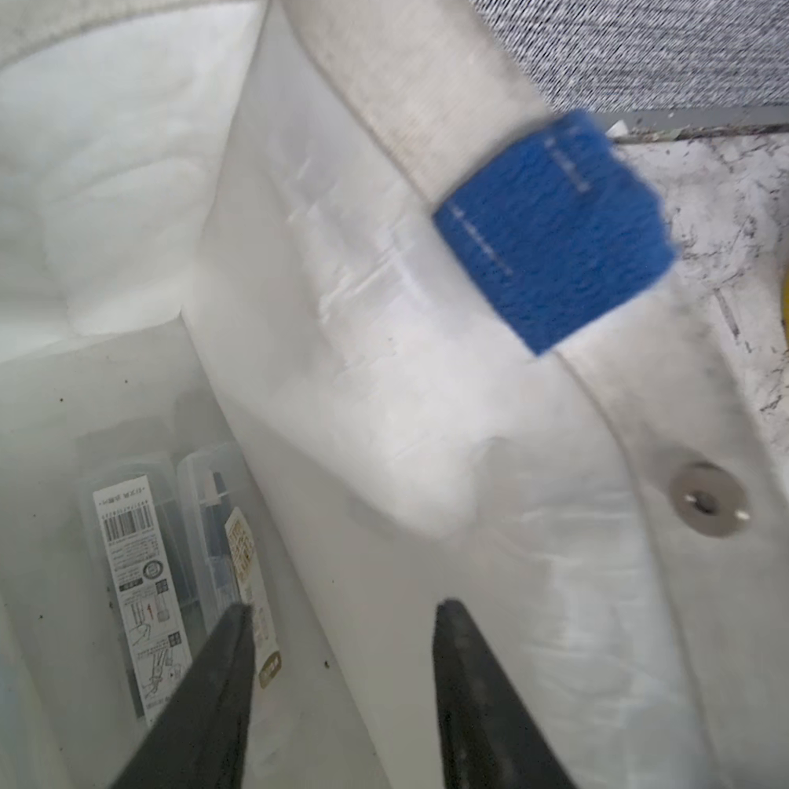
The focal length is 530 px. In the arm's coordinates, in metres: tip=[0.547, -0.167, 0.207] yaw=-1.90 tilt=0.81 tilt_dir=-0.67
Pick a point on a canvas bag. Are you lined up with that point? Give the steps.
Canvas bag: at (460, 420)
Spot straight below the gripper: (212, 545)
Error right in the picture: about 0.053 m
Error up in the picture: about 0.042 m
Picture right, in the arm's axes = (cos(yaw), sin(yaw)) = (cos(-1.90), sin(-1.90)) = (-0.323, -0.946)
Picture up, in the arm's axes = (-sin(yaw), cos(yaw)) = (0.946, -0.323)
Move = error right * picture right + error up * picture up = 0.053 * (-0.323, -0.946) + 0.042 * (0.946, -0.323) = (0.023, -0.064) m
Target = tip + move = (0.547, -0.167) + (0.023, -0.064) = (0.570, -0.231) m
Distance to move = sqrt(0.023^2 + (-0.064)^2) = 0.068 m
Lined up (within 0.02 m)? 0.068 >= 0.02, so no
